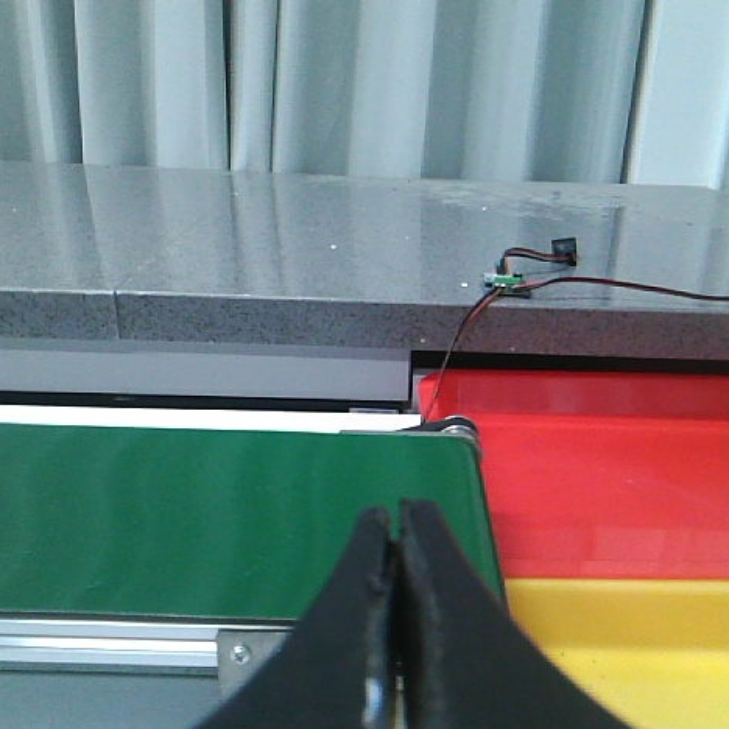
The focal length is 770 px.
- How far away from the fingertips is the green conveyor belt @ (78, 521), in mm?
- About 269 mm from the green conveyor belt @ (78, 521).
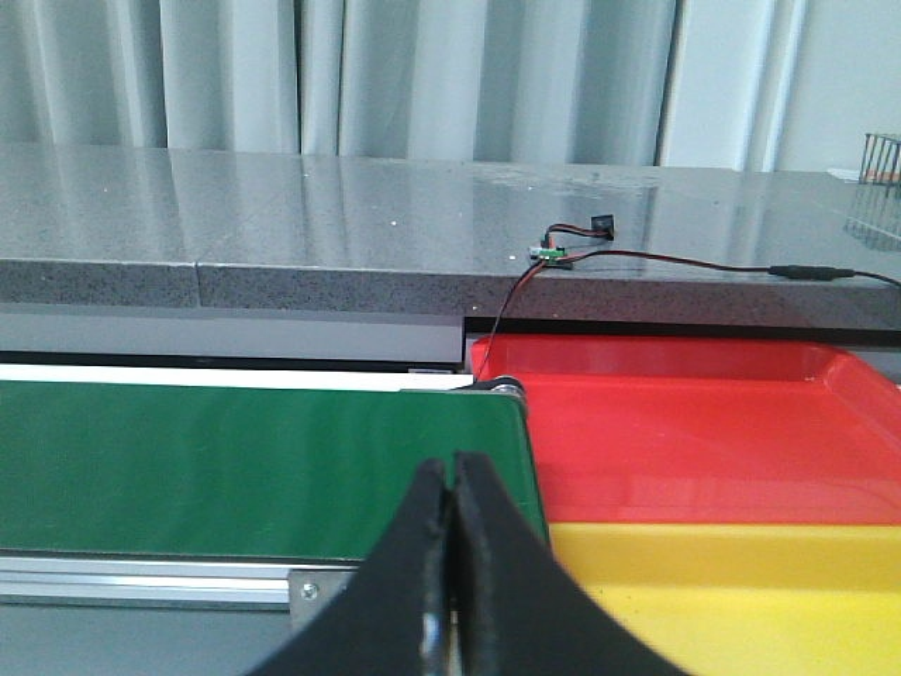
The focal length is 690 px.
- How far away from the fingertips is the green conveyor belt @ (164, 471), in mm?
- About 270 mm from the green conveyor belt @ (164, 471).
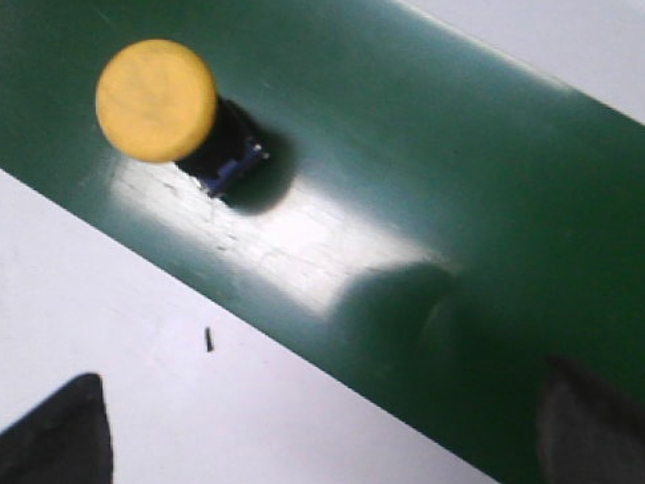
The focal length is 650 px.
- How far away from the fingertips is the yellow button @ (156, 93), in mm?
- About 105 mm from the yellow button @ (156, 93).
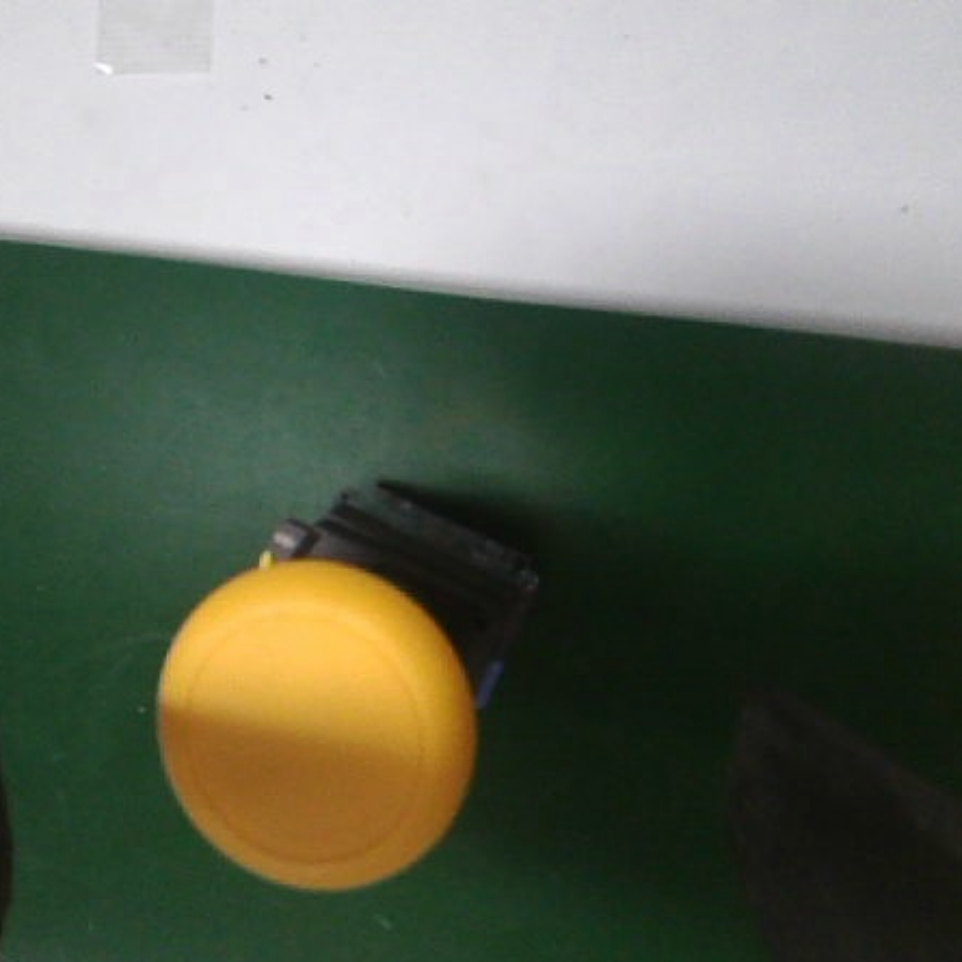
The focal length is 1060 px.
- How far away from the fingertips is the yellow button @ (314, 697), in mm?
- About 14 mm from the yellow button @ (314, 697).
